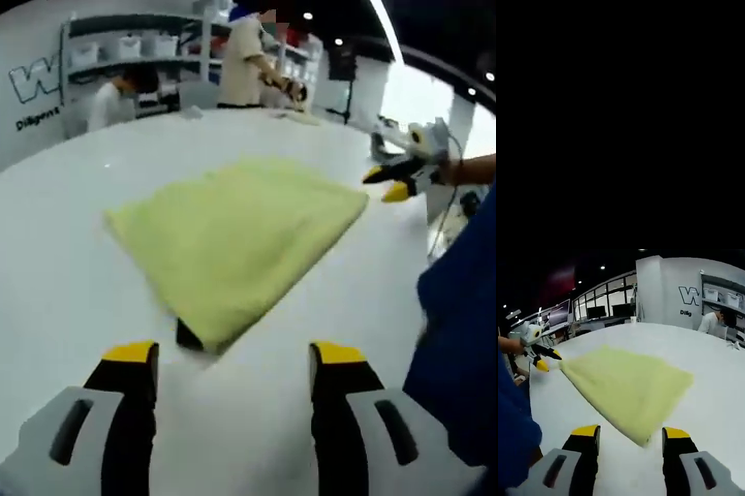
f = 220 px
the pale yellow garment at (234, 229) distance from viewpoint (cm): 20.4
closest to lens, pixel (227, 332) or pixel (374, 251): pixel (227, 332)
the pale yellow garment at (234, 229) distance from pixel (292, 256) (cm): 6.1
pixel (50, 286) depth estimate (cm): 14.5
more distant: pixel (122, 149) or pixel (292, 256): pixel (122, 149)
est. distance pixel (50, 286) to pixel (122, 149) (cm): 44.8
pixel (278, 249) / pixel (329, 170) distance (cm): 22.3
